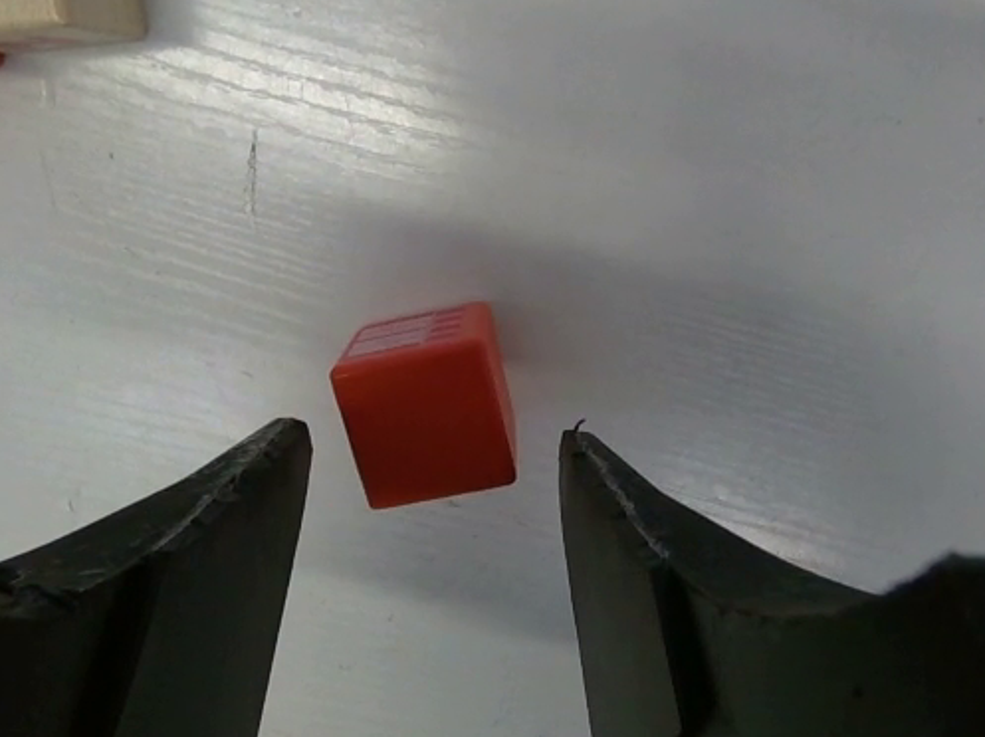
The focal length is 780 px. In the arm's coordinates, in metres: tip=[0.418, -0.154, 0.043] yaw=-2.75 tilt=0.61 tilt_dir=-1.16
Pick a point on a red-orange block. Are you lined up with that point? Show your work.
Red-orange block: pixel (417, 379)
Going straight down, the gripper lands at: (428, 443)
Gap right in the image ~ 0.000 m
Gap up in the image ~ 0.017 m
Image right, in the arm's axes = (cos(yaw), sin(yaw)) = (cos(-2.75), sin(-2.75)) = (-0.924, -0.382)
Image up, in the arm's axes = (-sin(yaw), cos(yaw)) = (0.382, -0.924)
Move = gap right * image right + gap up * image up = 0.000 * (-0.924, -0.382) + 0.017 * (0.382, -0.924) = (0.006, -0.016) m
New position = tip + move = (0.418, -0.154) + (0.006, -0.016) = (0.424, -0.170) m
Distance to move = sqrt(0.006**2 + (-0.016)**2) = 0.017 m
Lined up (within 0.02 m)? 0.017 < 0.02, so yes
